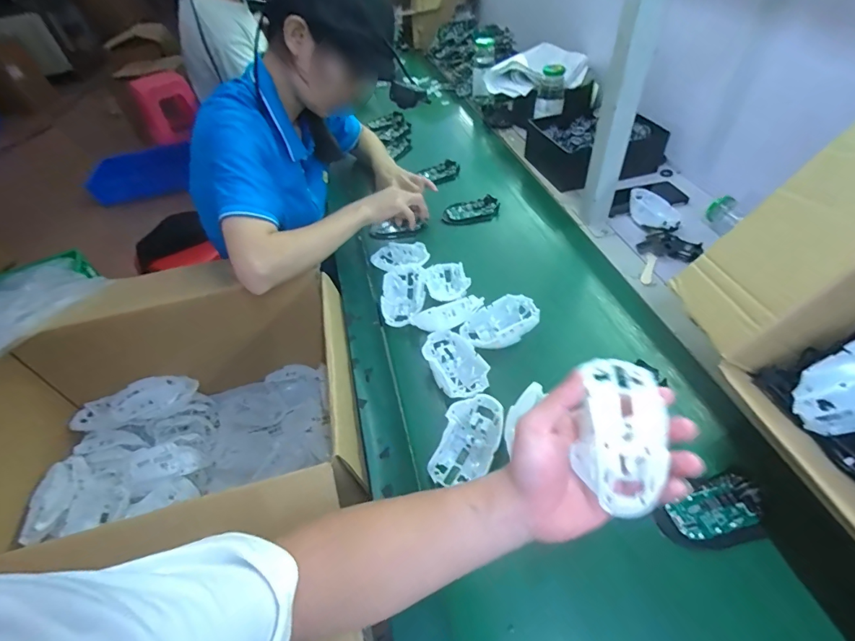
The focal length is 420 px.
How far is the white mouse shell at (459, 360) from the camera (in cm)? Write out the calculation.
Opposite edges: (429, 333), (478, 393)
Actual span ≈ 10.7 cm
Span in the image = √((478 - 429)² + (393 - 333)²) = 77 px
Distance = focal length × actual span / span in the image = 420 × 10.7 / 77 = 58.4 cm
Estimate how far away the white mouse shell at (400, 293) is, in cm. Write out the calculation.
Opposite edges: (399, 266), (399, 327)
Actual span ≈ 10.0 cm
Span in the image = 327 - 266 = 61 px
Distance = focal length × actual span / span in the image = 420 × 10.0 / 61 = 68.9 cm
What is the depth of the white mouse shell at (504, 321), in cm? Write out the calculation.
Opposite edges: (471, 343), (533, 301)
Actual span ≈ 11.1 cm
Span in the image = √((533 - 471)² + (343 - 301)²) = 75 px
Distance = focal length × actual span / span in the image = 420 × 11.1 / 75 = 62.2 cm
